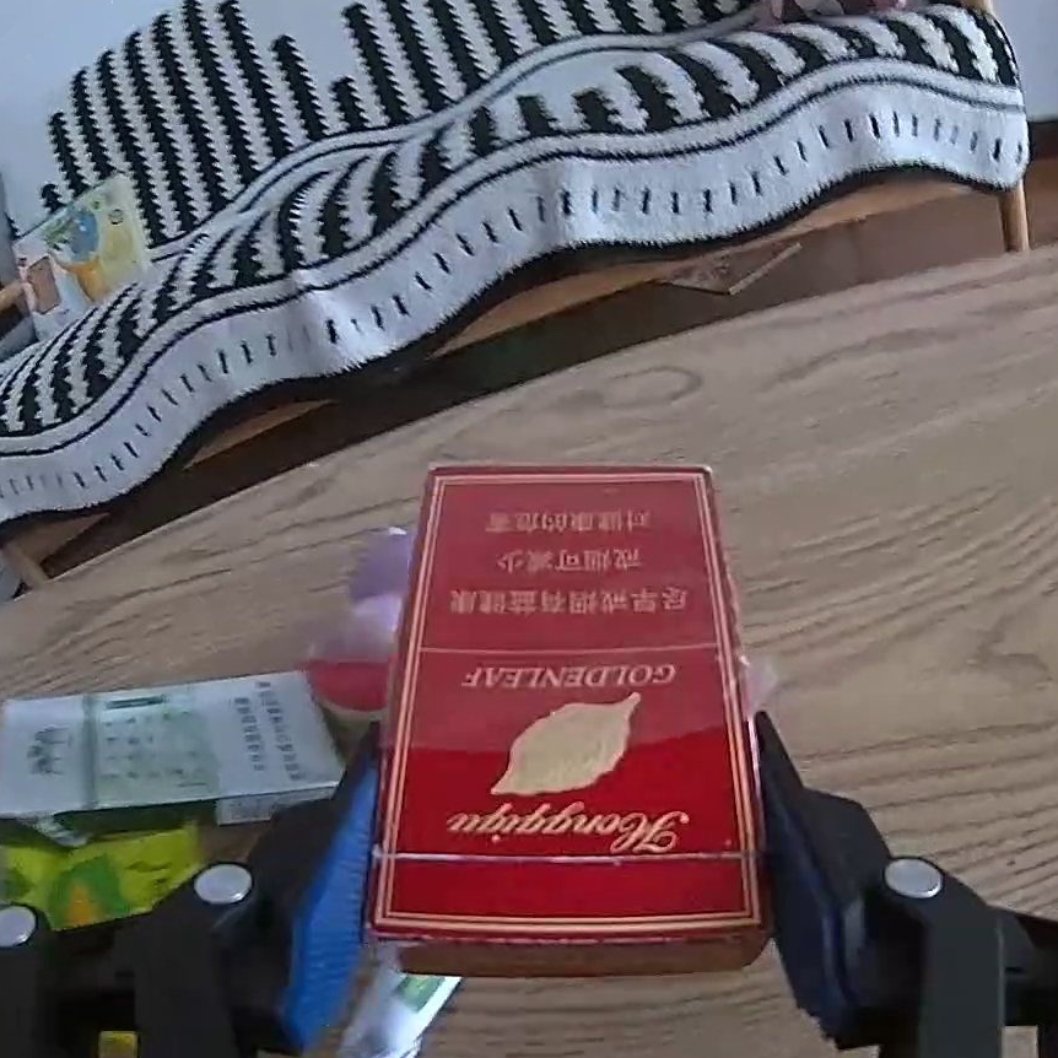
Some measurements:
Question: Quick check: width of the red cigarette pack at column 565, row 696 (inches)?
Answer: about 2.5 in

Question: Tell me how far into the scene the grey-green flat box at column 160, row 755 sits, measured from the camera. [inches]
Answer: about 7.1 in

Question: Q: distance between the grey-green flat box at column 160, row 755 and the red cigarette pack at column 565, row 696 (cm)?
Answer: about 12.8 cm

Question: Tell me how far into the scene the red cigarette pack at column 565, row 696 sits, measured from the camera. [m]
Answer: about 0.126 m

